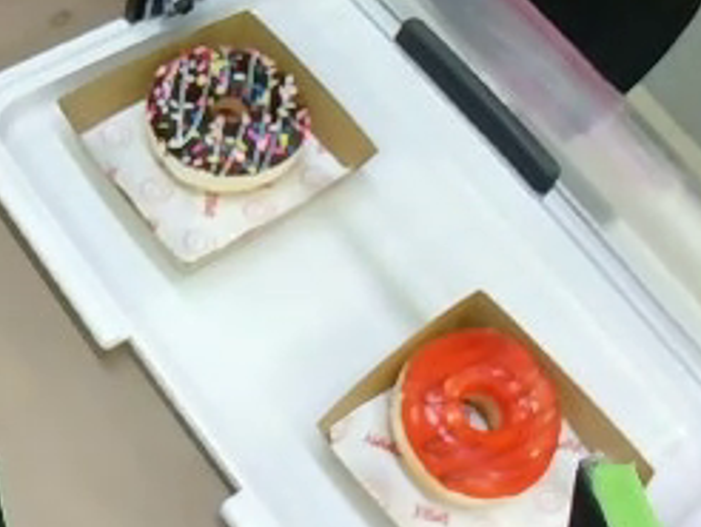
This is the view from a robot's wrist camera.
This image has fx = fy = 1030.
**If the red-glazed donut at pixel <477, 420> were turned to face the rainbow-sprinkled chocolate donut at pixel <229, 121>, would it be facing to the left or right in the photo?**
left

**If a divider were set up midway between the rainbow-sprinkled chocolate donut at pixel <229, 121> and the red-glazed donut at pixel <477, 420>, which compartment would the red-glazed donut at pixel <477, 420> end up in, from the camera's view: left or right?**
right

